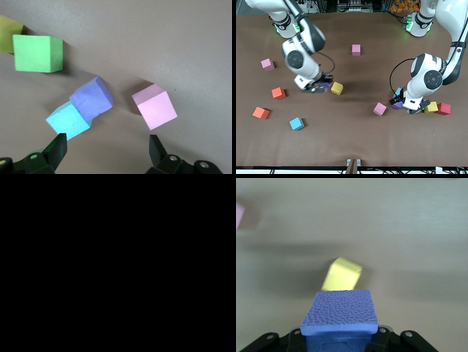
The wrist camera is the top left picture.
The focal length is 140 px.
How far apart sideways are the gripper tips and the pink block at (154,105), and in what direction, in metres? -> right 0.080 metres
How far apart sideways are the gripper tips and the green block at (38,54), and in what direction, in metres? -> left 0.122 metres
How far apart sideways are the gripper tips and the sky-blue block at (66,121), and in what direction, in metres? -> left 0.086 metres
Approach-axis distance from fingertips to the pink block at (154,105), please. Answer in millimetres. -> 99 millimetres
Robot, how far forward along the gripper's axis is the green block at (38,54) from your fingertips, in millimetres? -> 79 millimetres
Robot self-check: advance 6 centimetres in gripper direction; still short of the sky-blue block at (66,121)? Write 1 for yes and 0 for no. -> 1
